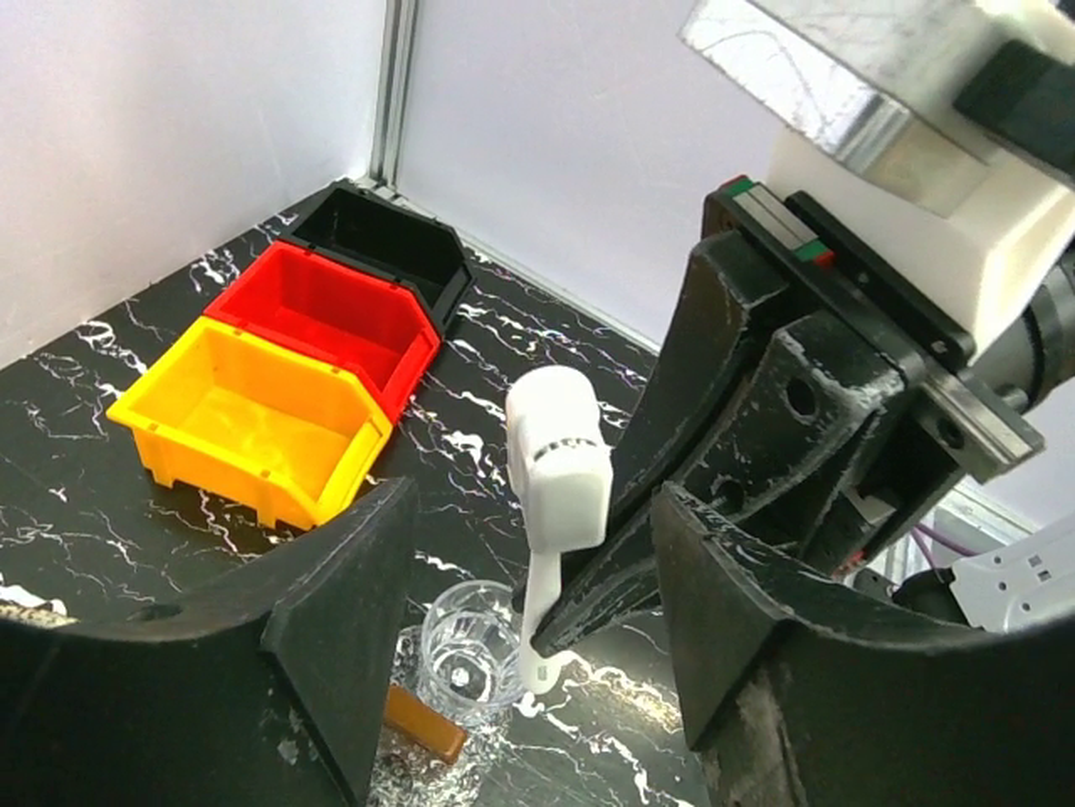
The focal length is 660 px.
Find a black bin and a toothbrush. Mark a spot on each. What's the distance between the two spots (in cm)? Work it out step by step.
Black bin: at (395, 244), depth ≈ 74.2 cm
Toothbrush: at (560, 479), depth ≈ 10.5 cm
Offset across the image ≈ 25.9 cm
Depth offset = 74.2 − 10.5 = 63.7 cm
Distance = √(offset across the image² + depth offset²) = √(25.9² + 63.7²) = 68.8 cm
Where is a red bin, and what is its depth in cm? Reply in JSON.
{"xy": [328, 311], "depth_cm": 66.6}
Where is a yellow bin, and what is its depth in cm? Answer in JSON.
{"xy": [252, 421], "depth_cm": 58.6}
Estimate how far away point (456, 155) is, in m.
0.846
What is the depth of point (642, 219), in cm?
78.2
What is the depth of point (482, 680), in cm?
49.6
